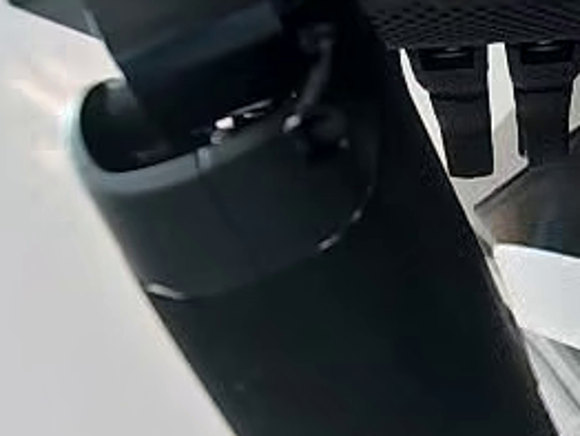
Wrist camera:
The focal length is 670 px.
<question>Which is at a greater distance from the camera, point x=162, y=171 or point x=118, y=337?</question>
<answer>point x=118, y=337</answer>
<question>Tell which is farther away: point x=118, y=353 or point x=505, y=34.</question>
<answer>point x=118, y=353</answer>
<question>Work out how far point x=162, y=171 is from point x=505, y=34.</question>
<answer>4.6 centimeters</answer>
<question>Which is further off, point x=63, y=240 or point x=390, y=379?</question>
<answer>point x=63, y=240</answer>
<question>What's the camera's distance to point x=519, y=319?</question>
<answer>25.2 centimeters</answer>
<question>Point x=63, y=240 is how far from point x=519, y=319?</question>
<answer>40.7 centimeters</answer>
